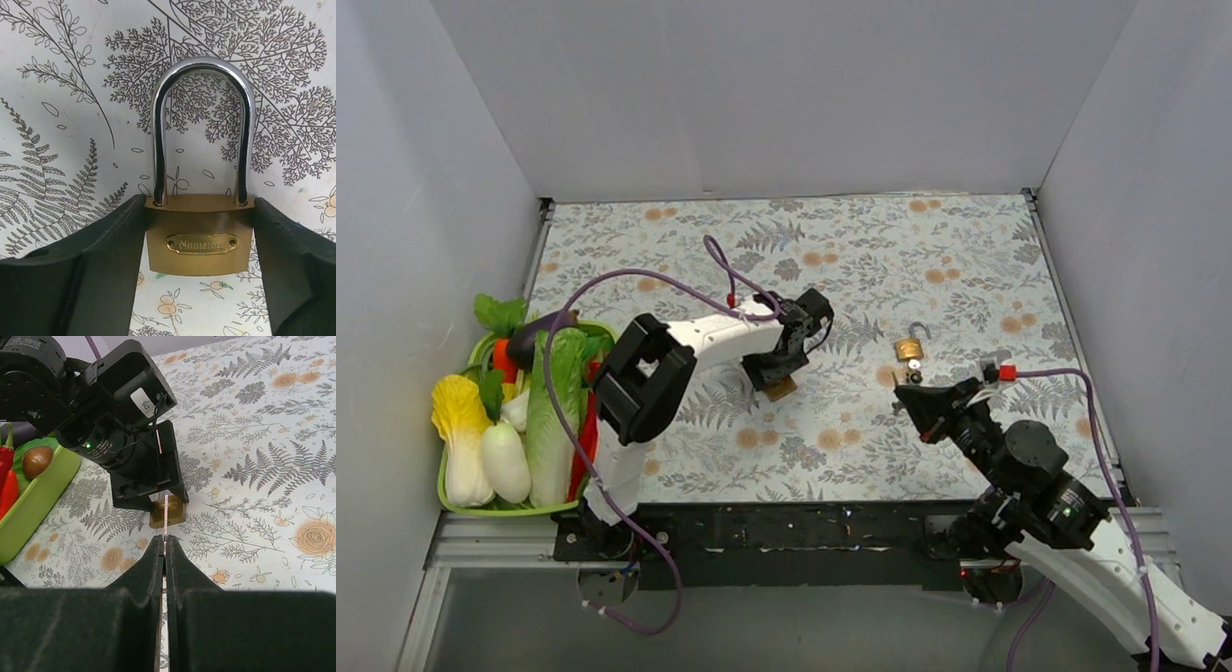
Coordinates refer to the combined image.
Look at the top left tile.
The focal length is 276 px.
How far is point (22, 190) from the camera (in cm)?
14.8
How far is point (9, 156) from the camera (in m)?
0.139
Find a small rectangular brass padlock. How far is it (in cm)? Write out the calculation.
Pixel: (200, 241)
Endpoints: (198, 275), (202, 57)
Span in pixels = sqrt((202 - 198)**2 + (275 - 57)**2) = 218 px
Actual span ~ 11.0 cm
Distance = focal length * actual span / span in pixels = 276 * 11.0 / 218 = 13.9 cm
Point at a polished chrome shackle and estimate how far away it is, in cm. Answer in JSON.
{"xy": [202, 64], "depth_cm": 11.6}
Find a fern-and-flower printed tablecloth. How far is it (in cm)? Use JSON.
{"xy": [320, 126], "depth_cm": 13.1}
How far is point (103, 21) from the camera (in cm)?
11.1
